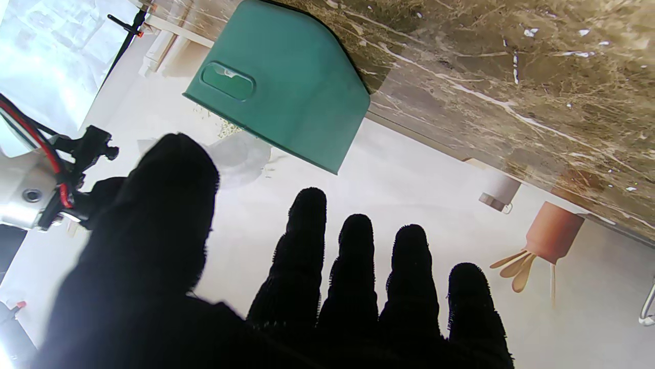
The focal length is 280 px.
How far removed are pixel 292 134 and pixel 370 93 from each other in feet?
0.631

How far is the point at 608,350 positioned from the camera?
46.1 cm

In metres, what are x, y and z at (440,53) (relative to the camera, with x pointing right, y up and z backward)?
(0.097, 0.121, -0.248)

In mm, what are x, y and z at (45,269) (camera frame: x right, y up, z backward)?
(-936, -262, -899)

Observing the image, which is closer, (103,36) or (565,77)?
(565,77)

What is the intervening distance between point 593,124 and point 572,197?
259 mm

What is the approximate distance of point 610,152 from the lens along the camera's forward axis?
25.6 cm

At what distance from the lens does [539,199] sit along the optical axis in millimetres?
538

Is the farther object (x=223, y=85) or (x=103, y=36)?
(x=103, y=36)

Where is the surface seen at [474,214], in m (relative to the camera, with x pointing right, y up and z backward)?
(0.292, -0.053, -0.571)

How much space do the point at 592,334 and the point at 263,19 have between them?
2.317 ft

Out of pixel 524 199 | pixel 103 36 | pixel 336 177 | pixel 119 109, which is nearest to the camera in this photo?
pixel 524 199

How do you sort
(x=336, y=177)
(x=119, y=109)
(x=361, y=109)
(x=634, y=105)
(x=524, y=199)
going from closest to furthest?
(x=634, y=105) < (x=361, y=109) < (x=524, y=199) < (x=336, y=177) < (x=119, y=109)

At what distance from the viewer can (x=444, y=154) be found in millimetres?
606

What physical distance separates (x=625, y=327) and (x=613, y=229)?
0.164 meters

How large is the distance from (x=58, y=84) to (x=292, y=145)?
173.7 cm

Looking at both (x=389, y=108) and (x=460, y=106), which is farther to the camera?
(x=389, y=108)

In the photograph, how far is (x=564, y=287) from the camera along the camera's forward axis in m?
0.497

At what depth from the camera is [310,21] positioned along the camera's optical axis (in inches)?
12.04

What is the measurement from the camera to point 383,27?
25.9 cm

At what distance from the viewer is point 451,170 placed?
0.599 meters

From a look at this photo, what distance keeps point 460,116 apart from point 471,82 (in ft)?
0.308

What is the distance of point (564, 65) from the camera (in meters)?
0.186
